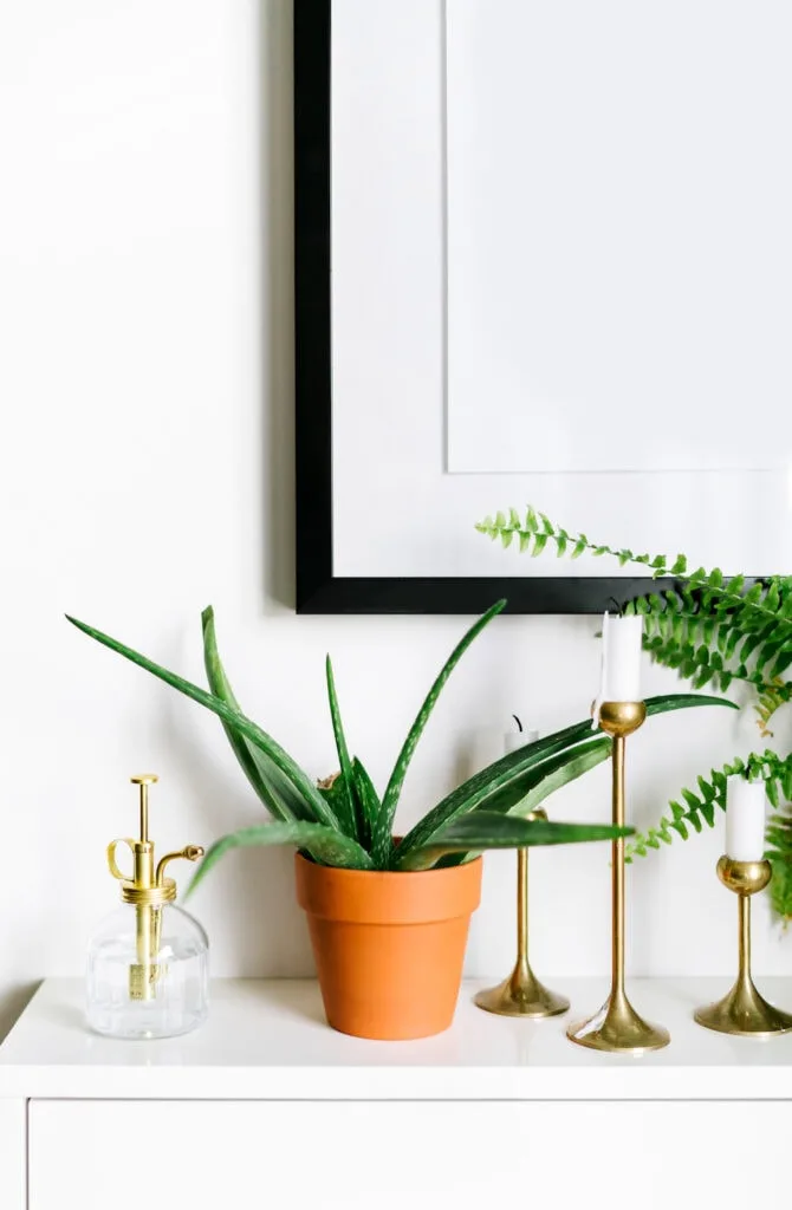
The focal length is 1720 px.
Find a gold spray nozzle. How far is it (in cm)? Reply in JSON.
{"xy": [143, 858], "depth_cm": 110.0}
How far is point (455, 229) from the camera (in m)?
1.179
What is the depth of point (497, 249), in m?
1.180
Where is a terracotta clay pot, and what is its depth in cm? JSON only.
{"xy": [388, 945], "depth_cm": 104.6}
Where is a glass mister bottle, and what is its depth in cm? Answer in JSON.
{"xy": [148, 948], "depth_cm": 109.7}
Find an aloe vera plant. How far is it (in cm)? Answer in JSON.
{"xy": [355, 799], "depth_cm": 110.9}
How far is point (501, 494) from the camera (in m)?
1.182
